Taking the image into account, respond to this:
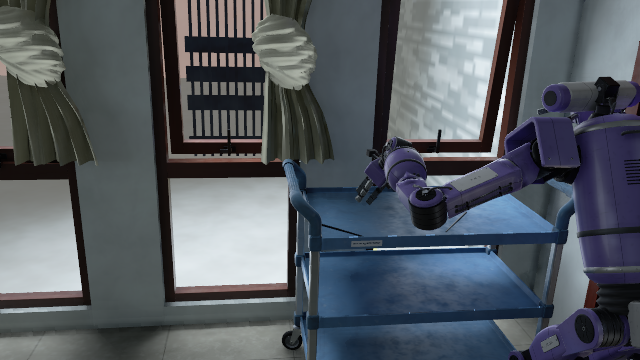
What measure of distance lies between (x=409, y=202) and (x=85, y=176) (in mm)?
1666

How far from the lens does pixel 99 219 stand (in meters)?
2.507

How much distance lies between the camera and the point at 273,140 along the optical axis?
2.422 m

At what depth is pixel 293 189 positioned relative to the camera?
1886 mm

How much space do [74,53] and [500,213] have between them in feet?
6.285

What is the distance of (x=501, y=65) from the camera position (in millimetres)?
2659

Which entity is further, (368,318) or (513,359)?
(368,318)

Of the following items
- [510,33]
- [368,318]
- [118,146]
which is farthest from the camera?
[510,33]

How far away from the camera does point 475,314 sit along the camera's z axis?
2.009 m

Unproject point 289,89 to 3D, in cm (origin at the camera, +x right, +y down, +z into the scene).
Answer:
(-13.6, -40.5, 237.0)

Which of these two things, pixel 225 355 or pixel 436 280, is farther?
pixel 225 355

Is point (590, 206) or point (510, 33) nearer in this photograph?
point (590, 206)

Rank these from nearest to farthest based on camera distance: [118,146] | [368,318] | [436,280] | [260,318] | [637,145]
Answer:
[637,145] < [368,318] < [436,280] < [118,146] < [260,318]

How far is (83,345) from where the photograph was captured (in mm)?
2546

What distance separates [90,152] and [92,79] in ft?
1.047

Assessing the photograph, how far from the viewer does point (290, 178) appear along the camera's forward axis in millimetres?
2007

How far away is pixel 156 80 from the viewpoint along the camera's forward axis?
7.819 ft

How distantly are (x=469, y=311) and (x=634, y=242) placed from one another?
77.4 centimetres

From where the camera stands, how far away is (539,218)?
2.085 meters

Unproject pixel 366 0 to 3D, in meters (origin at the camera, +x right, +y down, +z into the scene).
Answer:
(0.207, -0.798, 2.356)

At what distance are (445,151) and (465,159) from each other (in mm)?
132

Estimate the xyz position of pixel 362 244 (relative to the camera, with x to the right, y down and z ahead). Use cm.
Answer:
(14.9, 22.6, 185.4)

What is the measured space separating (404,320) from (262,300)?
101.7cm
